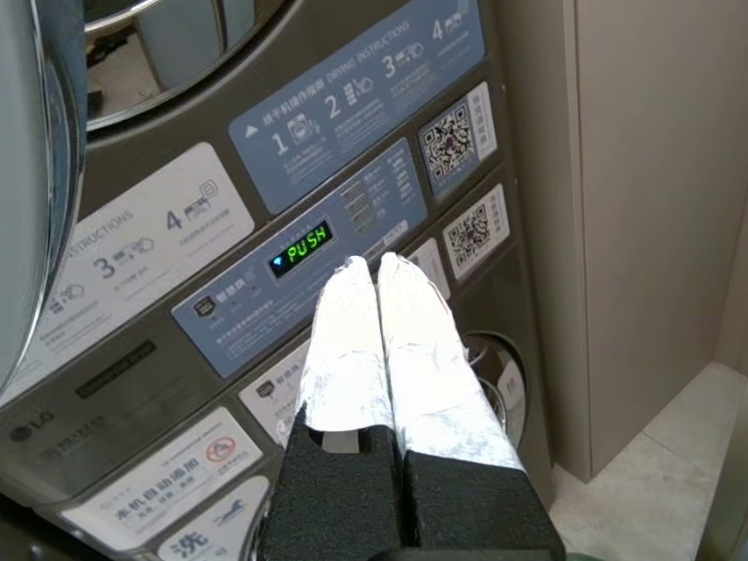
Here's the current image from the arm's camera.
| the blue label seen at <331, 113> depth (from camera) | 496 millimetres |
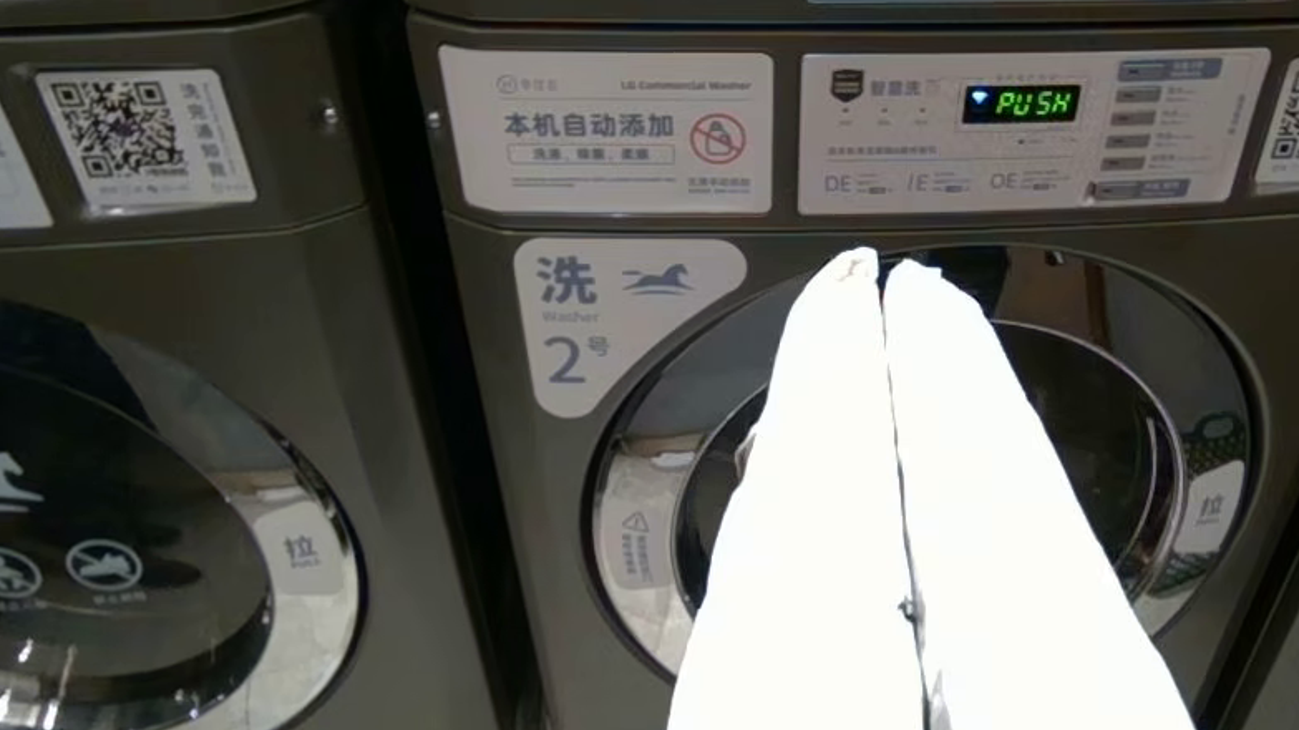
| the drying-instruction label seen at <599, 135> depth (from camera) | 642 millimetres |
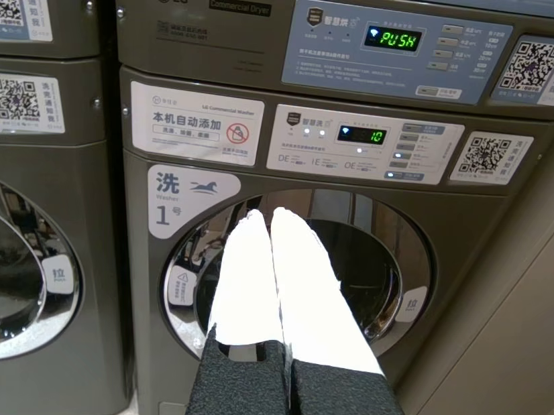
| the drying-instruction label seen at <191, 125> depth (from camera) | 636 millimetres |
